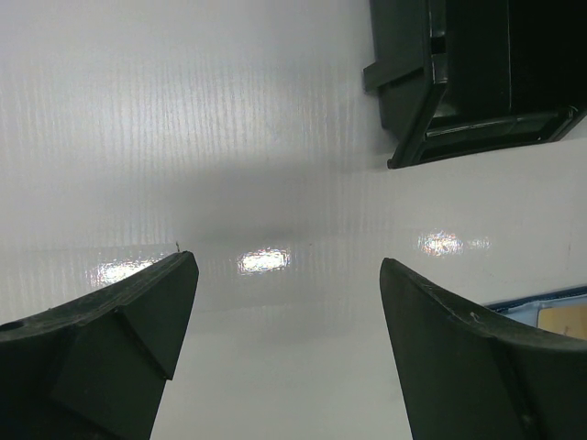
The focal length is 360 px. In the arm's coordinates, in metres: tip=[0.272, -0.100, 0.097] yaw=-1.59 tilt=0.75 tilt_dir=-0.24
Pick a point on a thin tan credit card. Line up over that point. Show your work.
Thin tan credit card: pixel (567, 321)
Spot straight below the gripper: (262, 224)
Offset right in the image ≈ 0.246 m
Offset up in the image ≈ -0.085 m
Image right, in the arm's axes = (cos(yaw), sin(yaw)) = (cos(-1.59), sin(-1.59)) = (-0.019, -1.000)
Image up, in the arm's axes = (-sin(yaw), cos(yaw)) = (1.000, -0.019)
Move = offset right × image right + offset up × image up = 0.246 × (-0.019, -1.000) + (-0.085) × (1.000, -0.019) = (-0.090, -0.244) m
New position = tip + move = (0.272, -0.100) + (-0.090, -0.244) = (0.182, -0.344) m
Length of the move = √((-0.090)² + (-0.244)²) = 0.260 m
Lined up to begin with (within 0.02 m)? 0.260 ≥ 0.02, so no
